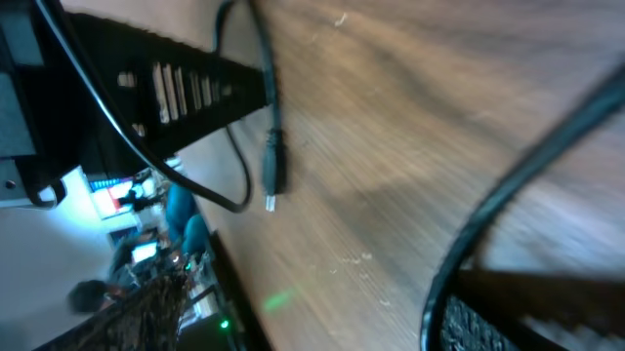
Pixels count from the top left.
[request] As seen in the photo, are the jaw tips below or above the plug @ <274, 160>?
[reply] The jaw tips appear below the plug @ <274, 160> in the photo.
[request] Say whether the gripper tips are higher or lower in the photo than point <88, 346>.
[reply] In the photo, the gripper tips appear higher than point <88, 346>.
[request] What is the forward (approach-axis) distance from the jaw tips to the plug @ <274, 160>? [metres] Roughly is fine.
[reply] 0.09 metres or so.
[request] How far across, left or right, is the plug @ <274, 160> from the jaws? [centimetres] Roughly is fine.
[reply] Roughly 2 centimetres to the left for the plug @ <274, 160>.
